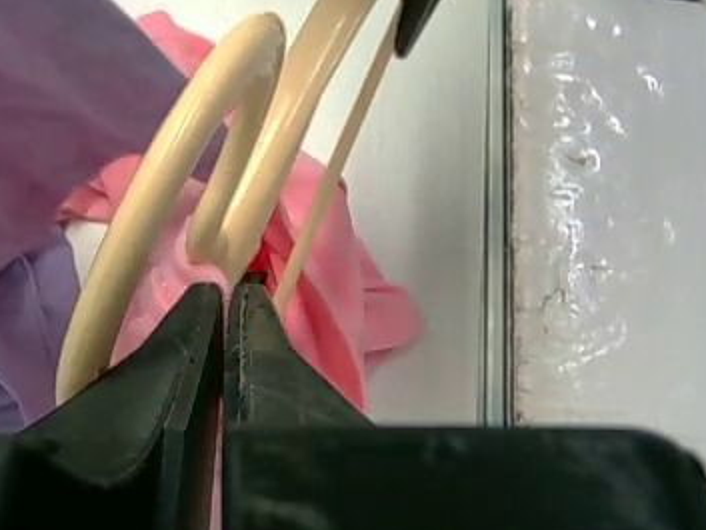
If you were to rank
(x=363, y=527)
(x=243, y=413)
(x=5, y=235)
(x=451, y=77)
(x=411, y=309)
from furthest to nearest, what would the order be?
(x=451, y=77) > (x=411, y=309) > (x=5, y=235) > (x=243, y=413) > (x=363, y=527)

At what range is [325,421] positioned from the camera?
0.084m

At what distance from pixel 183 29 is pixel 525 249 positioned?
253 millimetres

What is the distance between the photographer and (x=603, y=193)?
49.7 centimetres

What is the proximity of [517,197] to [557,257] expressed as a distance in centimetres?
4.3

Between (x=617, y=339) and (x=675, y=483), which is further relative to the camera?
(x=617, y=339)

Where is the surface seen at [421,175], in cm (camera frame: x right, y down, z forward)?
(4.1, -5.6, 48.9)

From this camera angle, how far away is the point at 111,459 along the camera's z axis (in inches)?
2.70

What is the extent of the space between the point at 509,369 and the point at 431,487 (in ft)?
1.464

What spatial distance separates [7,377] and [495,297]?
27.9 cm

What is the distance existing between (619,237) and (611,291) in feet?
0.112

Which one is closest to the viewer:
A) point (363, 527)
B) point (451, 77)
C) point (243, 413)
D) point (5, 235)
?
point (363, 527)

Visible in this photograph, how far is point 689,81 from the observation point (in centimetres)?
52.2

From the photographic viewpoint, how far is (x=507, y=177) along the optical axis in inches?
19.61

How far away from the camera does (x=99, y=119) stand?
0.277 m

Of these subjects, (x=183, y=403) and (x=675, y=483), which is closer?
(x=675, y=483)

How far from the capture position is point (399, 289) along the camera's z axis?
467 mm

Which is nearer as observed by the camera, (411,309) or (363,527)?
(363,527)

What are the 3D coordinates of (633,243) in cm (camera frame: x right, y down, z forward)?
(16.6, -1.4, 49.2)

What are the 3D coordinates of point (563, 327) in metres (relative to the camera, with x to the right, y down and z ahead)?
(0.120, 0.035, 0.475)

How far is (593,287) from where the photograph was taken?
0.482m

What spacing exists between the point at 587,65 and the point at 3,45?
0.393m

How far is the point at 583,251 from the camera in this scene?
487 millimetres
